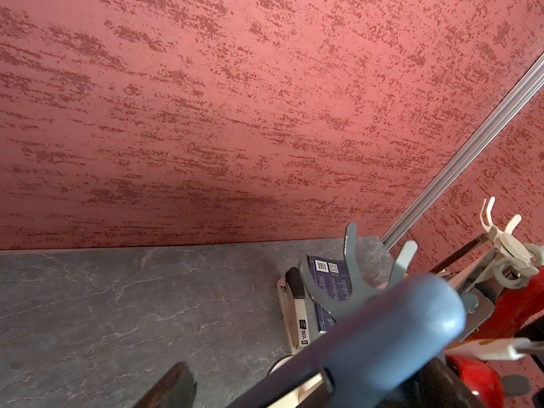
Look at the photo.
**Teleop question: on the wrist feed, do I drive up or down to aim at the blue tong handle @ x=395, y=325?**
up

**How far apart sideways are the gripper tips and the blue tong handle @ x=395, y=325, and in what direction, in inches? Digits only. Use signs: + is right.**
+0.9

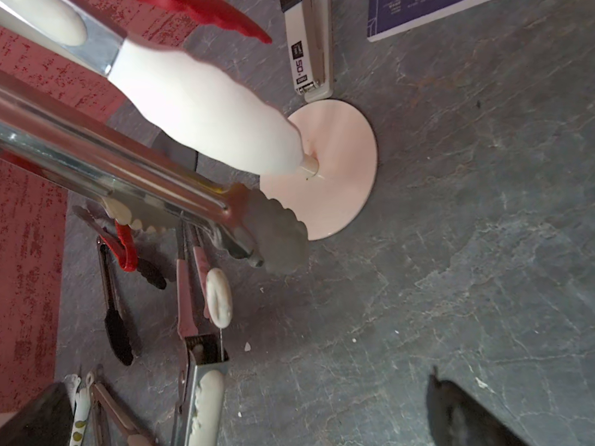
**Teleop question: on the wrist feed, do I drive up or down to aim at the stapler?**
up

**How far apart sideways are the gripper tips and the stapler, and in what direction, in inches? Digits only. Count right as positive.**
+2.4

